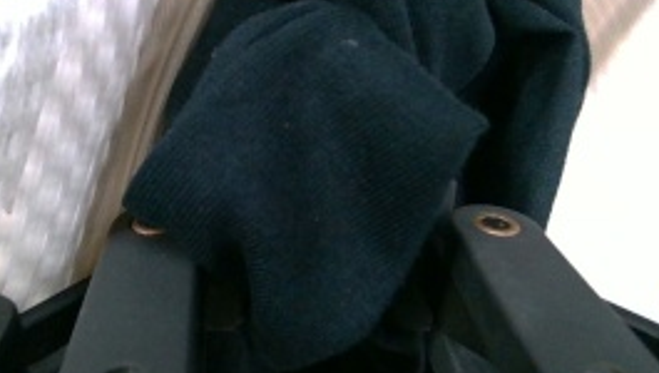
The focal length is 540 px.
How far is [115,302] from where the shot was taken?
0.203 ft

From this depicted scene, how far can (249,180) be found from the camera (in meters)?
0.078

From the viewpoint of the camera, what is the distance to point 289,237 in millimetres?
79

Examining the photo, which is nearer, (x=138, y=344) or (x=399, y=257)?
(x=138, y=344)

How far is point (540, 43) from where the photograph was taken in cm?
11.9

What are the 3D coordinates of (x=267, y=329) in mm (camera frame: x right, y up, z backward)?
(-9, -20, -77)

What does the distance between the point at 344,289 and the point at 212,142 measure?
28mm

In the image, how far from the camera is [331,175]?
8.0cm

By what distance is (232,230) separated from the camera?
0.253 feet

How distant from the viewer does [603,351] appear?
0.059 meters

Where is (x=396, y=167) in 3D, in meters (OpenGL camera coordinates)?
(0.009, 0.003, -0.079)

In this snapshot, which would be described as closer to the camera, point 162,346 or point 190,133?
point 162,346

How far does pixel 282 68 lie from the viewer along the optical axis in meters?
0.078

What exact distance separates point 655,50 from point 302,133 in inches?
6.43

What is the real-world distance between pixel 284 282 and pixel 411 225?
0.020m

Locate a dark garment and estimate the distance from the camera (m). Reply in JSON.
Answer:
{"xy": [356, 130], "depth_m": 0.079}

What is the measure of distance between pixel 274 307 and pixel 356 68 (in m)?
0.036
